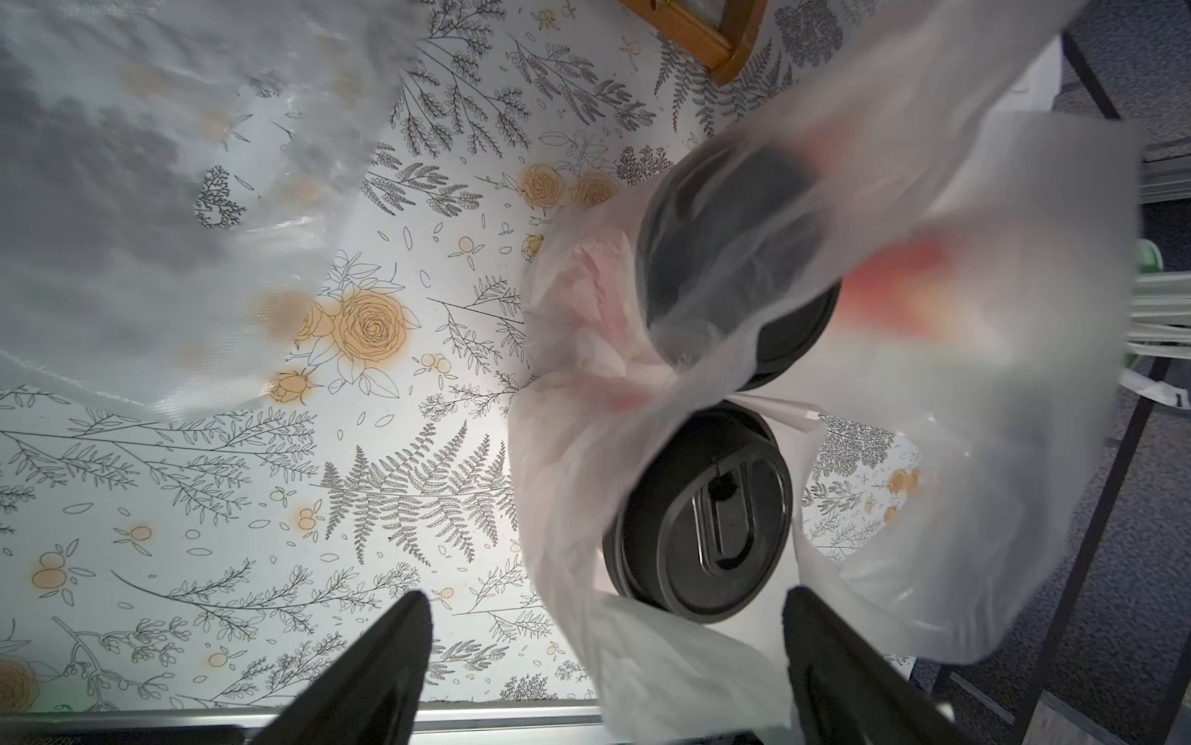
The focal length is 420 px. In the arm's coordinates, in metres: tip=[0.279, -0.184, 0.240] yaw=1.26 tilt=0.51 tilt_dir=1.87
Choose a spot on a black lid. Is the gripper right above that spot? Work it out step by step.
Black lid: at (696, 534)
Where the gripper would land: (468, 392)
Gap right in the picture ≈ 0.054 m
Gap up in the picture ≈ -0.015 m
Picture right, in the arm's axes = (cos(yaw), sin(yaw)) = (cos(1.26), sin(1.26)) = (0.306, 0.952)
Picture up, in the arm's axes = (-sin(yaw), cos(yaw)) = (-0.952, 0.306)
Move = gap right × picture right + gap up × picture up = 0.054 × (0.306, 0.952) + (-0.015) × (-0.952, 0.306) = (0.031, 0.047) m
New position = tip + move = (0.279, -0.184) + (0.031, 0.047) = (0.310, -0.137) m
Distance to move = √(0.031² + 0.047²) = 0.056 m
Lined up (within 0.02 m)? 0.056 ≥ 0.02, so no
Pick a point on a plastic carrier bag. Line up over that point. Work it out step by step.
Plastic carrier bag: at (155, 308)
Where the gripper would land: (468, 392)
Gap right in the picture ≈ -0.157 m
Gap up in the picture ≈ 0.058 m
Picture right, in the arm's axes = (cos(yaw), sin(yaw)) = (cos(1.26), sin(1.26)) = (0.306, 0.952)
Picture up, in the arm's axes = (-sin(yaw), cos(yaw)) = (-0.952, 0.306)
Move = gap right × picture right + gap up × picture up = -0.157 × (0.306, 0.952) + 0.058 × (-0.952, 0.306) = (-0.103, -0.132) m
New position = tip + move = (0.279, -0.184) + (-0.103, -0.132) = (0.176, -0.316) m
Distance to move = √((-0.103)² + (-0.132)²) = 0.167 m
Lined up before moving (within 0.02 m)? 0.167 ≥ 0.02, so no
